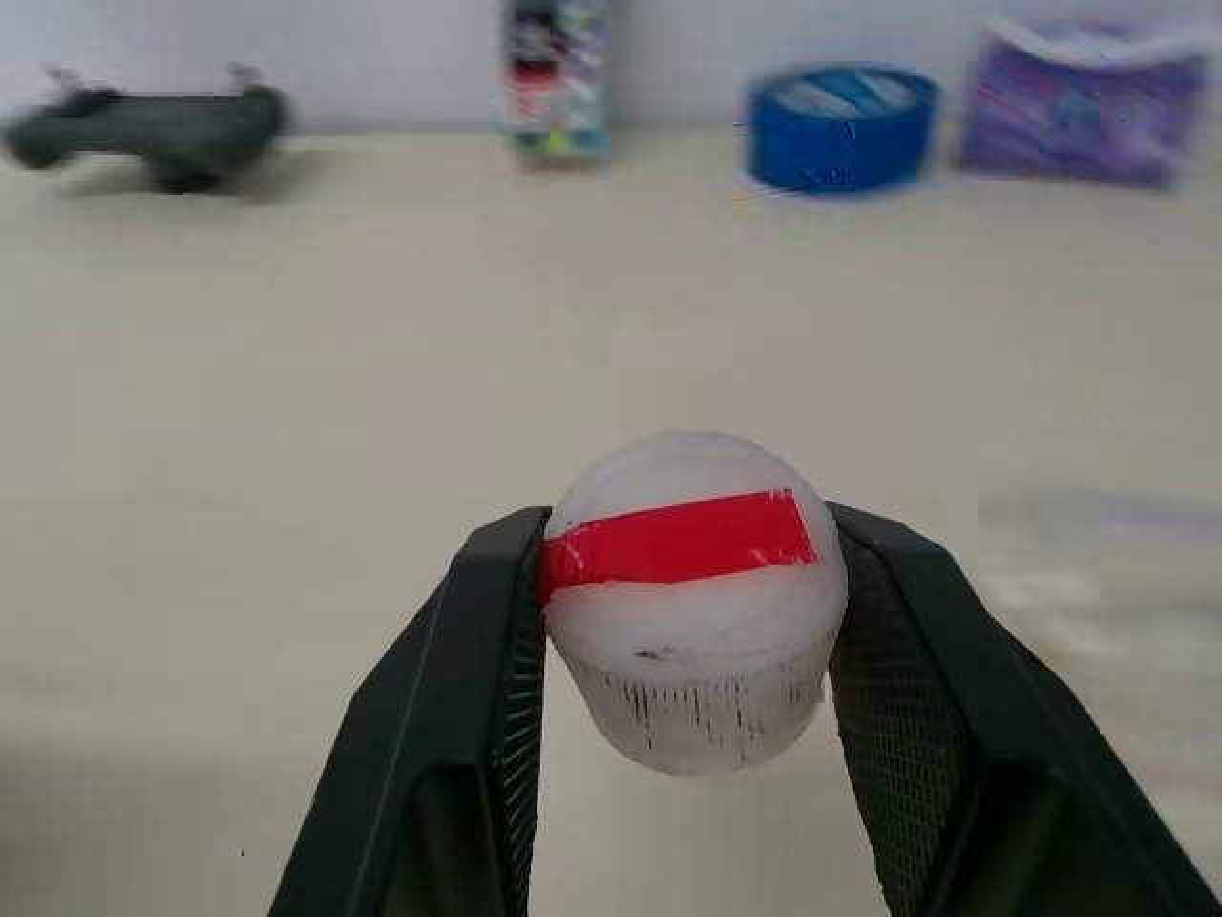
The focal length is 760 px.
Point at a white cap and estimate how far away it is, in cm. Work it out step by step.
Location: (692, 595)
Edge pixels: (543, 603), (846, 603)
Size in pixels = 846 − 543 = 303 px
True size ≈ 3.2 cm
Distance from the camera = focal length × true size ÷ size in pixels = 760 × 3.2 ÷ 303 = 8.0 cm
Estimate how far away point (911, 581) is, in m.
0.072
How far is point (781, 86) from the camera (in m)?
0.514
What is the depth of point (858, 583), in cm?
8.1
